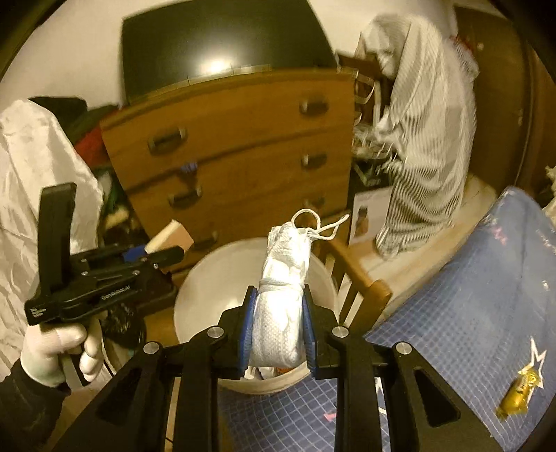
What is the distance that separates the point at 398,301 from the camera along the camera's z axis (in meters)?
0.785

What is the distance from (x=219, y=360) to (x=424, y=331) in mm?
321

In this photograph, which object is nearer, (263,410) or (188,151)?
(263,410)

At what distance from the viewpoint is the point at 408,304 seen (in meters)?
0.303

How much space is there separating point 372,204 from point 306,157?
1.353ft

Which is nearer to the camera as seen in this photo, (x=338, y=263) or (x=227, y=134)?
(x=338, y=263)

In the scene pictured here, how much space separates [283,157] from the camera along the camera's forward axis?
0.597 metres

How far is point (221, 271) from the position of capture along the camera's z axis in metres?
0.327

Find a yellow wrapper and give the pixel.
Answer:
(521, 393)

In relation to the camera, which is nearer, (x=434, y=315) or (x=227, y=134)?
(x=434, y=315)

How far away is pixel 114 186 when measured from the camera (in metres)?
0.485

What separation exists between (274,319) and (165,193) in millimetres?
546

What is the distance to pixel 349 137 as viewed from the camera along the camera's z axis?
0.632 meters

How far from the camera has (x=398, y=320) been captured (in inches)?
11.05

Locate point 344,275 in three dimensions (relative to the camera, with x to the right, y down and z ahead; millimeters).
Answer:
(121, 67, 375)

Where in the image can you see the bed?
(487, 296)

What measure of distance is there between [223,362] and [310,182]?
0.686 metres

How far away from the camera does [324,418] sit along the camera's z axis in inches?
7.33

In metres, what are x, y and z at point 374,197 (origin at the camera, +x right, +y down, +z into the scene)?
(0.407, -0.177, 0.838)
